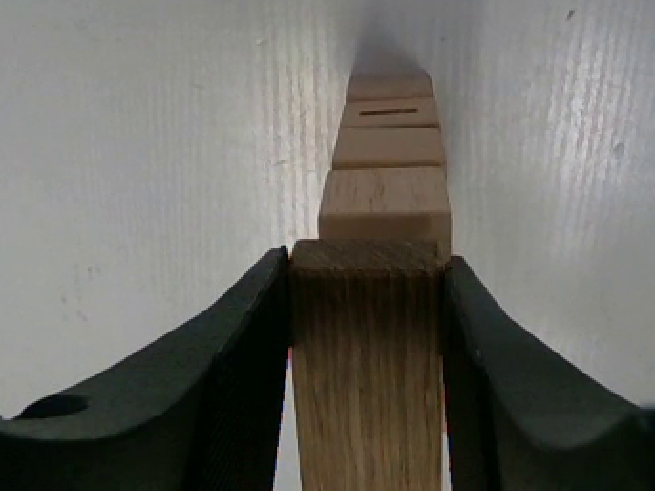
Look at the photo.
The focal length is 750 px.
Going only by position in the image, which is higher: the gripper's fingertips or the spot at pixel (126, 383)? the gripper's fingertips
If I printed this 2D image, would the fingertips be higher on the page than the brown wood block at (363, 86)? no
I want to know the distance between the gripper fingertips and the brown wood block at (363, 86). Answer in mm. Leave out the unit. 122
